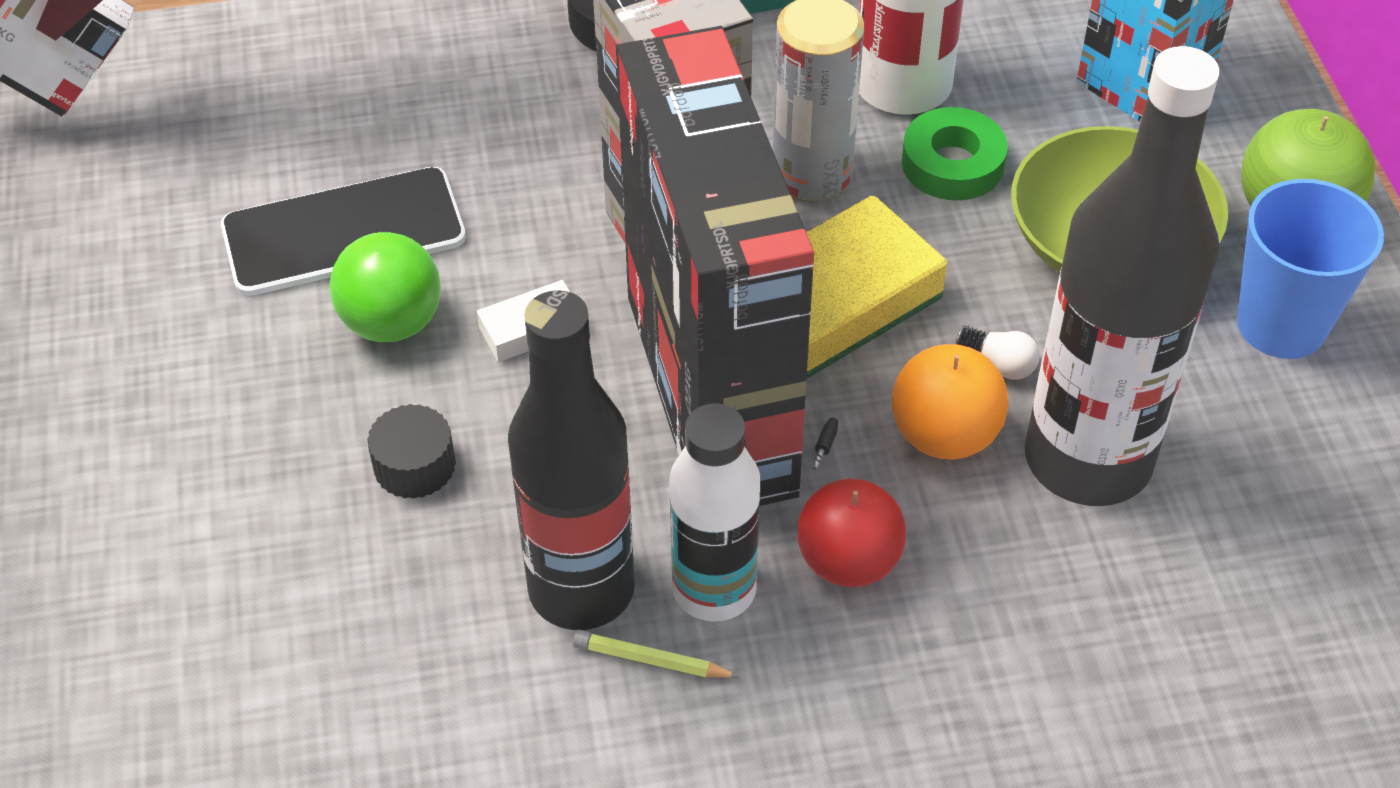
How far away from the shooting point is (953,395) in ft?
3.653

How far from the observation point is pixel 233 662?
107.4 centimetres

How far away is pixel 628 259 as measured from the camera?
1198 mm

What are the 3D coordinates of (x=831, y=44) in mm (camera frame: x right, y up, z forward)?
(79, 210, 1185)

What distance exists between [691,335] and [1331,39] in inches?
72.52

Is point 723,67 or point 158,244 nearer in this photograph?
point 723,67

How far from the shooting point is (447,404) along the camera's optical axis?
118.5cm

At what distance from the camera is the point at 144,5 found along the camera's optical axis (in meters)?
2.730

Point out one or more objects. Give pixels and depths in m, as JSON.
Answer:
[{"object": "box", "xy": [714, 248], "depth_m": 0.978}, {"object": "bulb", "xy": [1003, 350], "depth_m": 1.177}]

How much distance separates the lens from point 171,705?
3.471ft

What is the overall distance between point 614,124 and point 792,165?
0.133 meters

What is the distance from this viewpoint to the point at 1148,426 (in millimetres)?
1085

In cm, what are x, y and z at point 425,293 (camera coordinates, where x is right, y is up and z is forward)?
(-16.4, 6.0, 118.0)

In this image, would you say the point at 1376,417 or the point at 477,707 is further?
the point at 1376,417

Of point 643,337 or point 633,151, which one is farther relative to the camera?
point 643,337

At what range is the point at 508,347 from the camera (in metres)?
1.199

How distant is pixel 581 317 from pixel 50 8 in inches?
20.10

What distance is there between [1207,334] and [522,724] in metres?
0.488
